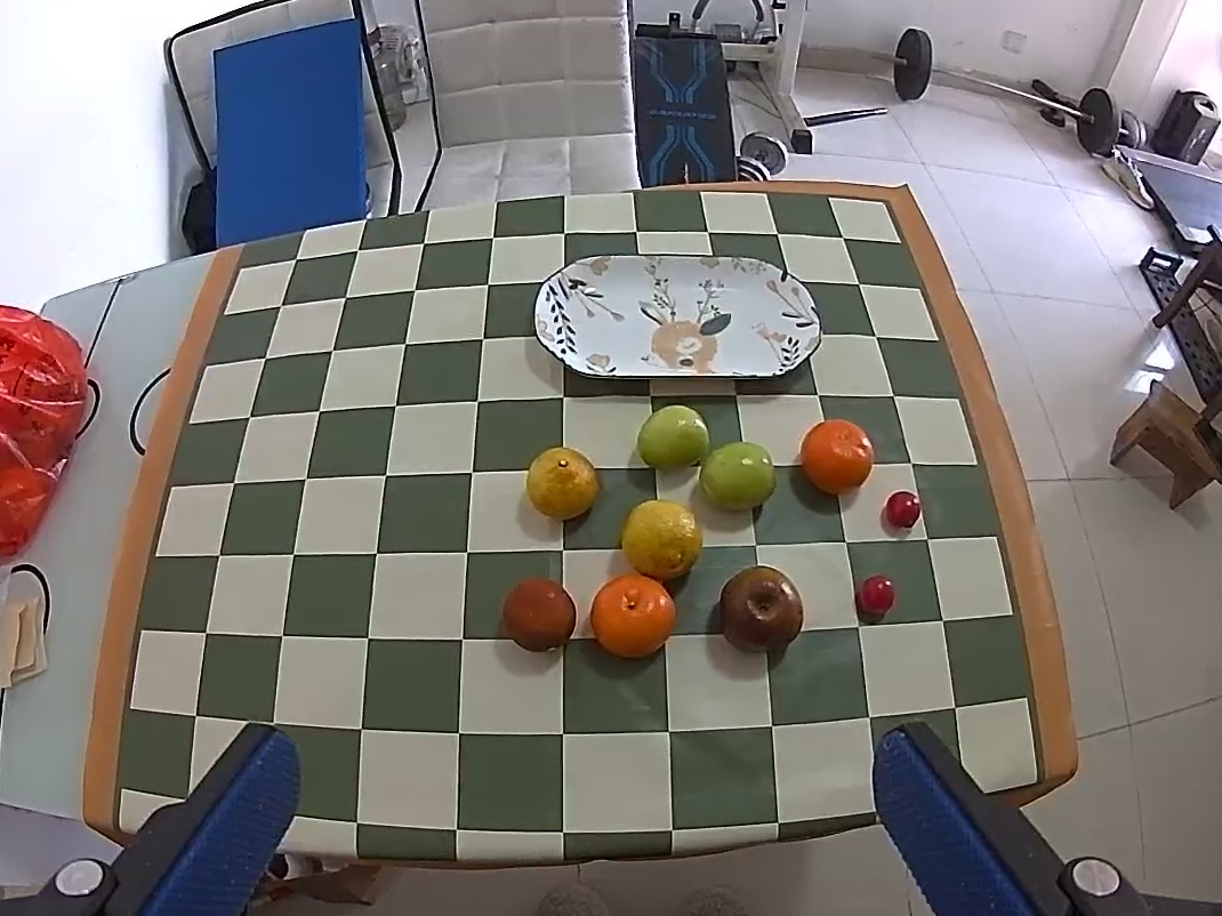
Question: If a lidar swept both from the same distance, which of the brown apple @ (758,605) or the oval flower-patterned plate @ (619,312) would it hit with more beams?
Answer: The oval flower-patterned plate.

Question: Would a computed width ratio of the oval flower-patterned plate @ (619,312) over the dark reddish fruit @ (536,611) above one be a mistake?
Answer: No.

Question: Which direction, left or right, in the image should the dark reddish fruit @ (536,611) be carried to place it onto the brown apple?
Answer: Right.

Question: If I tell you to grab whichever is farther right in the image, which do you take, the brown apple or the dark reddish fruit @ (536,611)?
Answer: The brown apple.

